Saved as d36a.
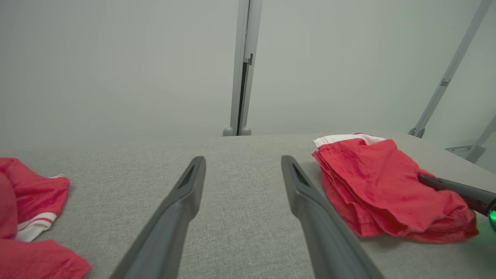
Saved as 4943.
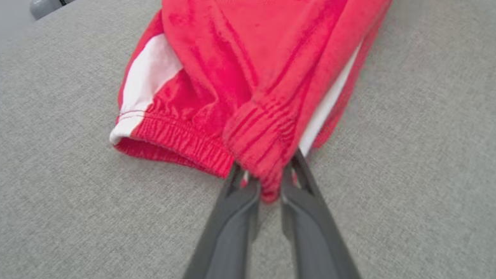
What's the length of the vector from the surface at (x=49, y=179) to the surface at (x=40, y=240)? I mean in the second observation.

3.8 centimeters

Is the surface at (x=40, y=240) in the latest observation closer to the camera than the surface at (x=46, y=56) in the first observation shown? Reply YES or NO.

YES

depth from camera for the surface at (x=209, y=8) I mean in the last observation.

26.2 centimeters

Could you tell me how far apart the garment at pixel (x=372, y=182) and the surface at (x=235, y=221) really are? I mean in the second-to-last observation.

16.1 centimeters

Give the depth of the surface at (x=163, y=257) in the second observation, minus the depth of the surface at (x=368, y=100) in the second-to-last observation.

-66.8 centimeters

